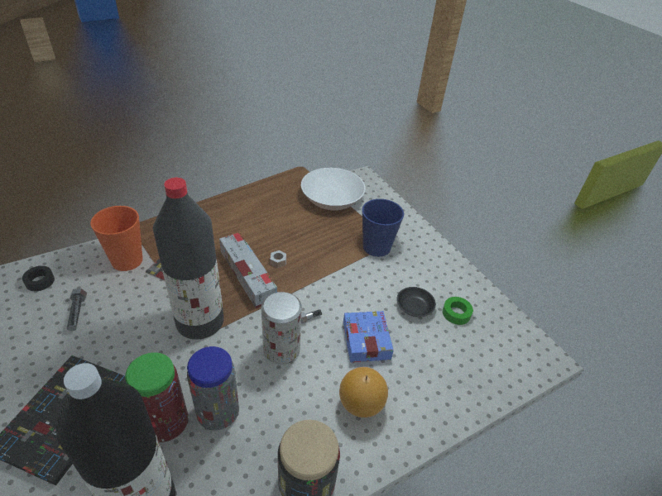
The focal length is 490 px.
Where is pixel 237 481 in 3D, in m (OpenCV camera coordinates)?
(-0.136, 0.338, 0.713)

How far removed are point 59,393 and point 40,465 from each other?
0.116 meters

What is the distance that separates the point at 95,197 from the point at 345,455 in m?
1.820

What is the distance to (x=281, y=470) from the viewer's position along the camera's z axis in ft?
2.103

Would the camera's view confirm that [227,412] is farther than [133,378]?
Yes

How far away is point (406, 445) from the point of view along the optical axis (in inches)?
30.25

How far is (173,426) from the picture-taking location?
0.726 m

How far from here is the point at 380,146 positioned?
8.569ft

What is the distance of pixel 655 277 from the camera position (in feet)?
6.574

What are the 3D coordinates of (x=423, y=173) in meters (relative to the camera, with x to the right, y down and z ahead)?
(0.459, -0.373, 2.453)

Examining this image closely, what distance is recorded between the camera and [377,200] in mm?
1061

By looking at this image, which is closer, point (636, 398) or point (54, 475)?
point (54, 475)

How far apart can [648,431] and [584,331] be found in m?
0.380

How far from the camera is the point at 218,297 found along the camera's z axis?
86.3 centimetres

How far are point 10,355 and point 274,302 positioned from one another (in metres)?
0.465

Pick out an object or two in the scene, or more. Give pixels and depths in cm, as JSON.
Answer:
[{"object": "jar", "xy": [160, 393], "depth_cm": 66.7}, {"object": "nut", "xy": [278, 255], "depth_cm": 104.7}, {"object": "can", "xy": [281, 327], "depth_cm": 78.9}]

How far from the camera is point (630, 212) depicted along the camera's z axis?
2.325m

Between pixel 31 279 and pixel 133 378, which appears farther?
pixel 31 279
